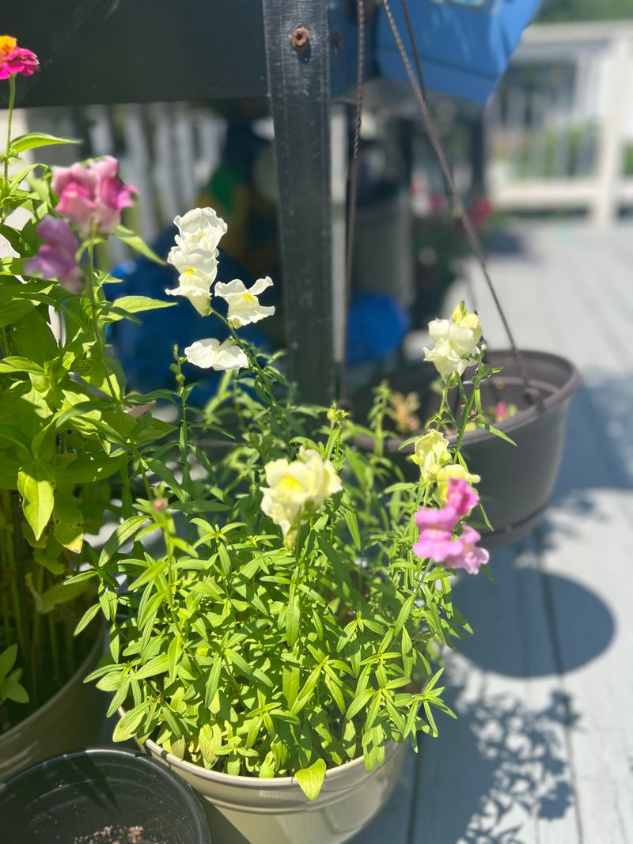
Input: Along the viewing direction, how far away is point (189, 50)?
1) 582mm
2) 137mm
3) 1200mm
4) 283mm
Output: 3)
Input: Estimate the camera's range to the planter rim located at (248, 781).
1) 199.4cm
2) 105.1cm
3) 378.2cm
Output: 2)
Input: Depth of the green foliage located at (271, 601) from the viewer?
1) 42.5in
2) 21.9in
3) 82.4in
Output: 1)
